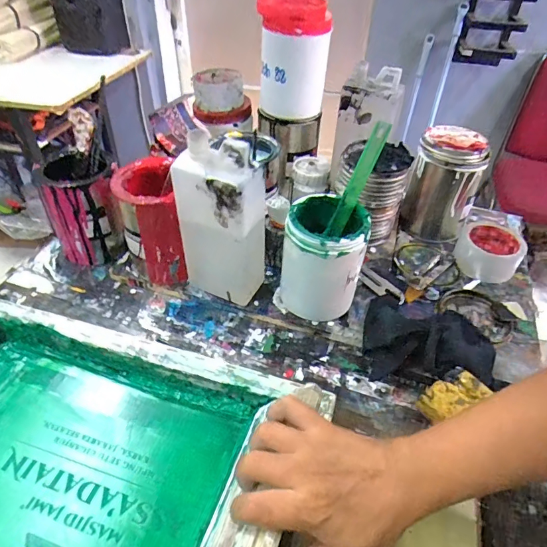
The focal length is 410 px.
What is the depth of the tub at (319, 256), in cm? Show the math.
Edge pixels: (335, 194), (304, 319)
Real size ≈ 16.7 cm
Size in pixels = √((335 − 304)² + (319 − 194)²) = 129 px
Distance from the camera = focal length × real size ÷ size in pixels = 410 × 16.7 ÷ 129 = 53.1 cm
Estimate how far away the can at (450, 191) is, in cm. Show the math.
Edge pixels: (461, 126), (428, 242)
Real size ≈ 20.3 cm
Size in pixels = √((461 − 428)² + (242 − 126)²) = 121 px
Distance from the camera = focal length × real size ÷ size in pixels = 410 × 20.3 ÷ 121 = 68.8 cm
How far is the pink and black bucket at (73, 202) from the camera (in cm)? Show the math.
Edge pixels: (69, 152), (92, 267)
Real size ≈ 17.6 cm
Size in pixels = √((92 − 69)² + (267 − 152)²) = 117 px
Distance from the camera = focal length × real size ÷ size in pixels = 410 × 17.6 ÷ 117 = 61.7 cm
